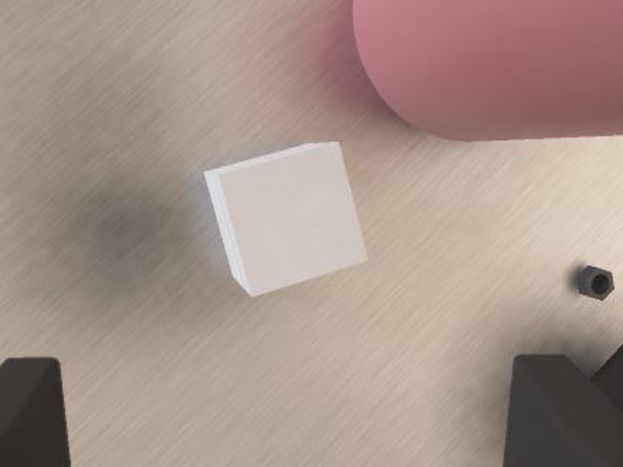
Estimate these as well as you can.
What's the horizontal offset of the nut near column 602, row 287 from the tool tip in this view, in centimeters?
10.2cm to the right
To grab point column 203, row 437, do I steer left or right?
left
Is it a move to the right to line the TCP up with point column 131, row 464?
no
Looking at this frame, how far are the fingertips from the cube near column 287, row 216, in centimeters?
7.4cm
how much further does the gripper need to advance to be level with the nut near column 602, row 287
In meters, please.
0.119m
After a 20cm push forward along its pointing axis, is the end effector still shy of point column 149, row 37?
no
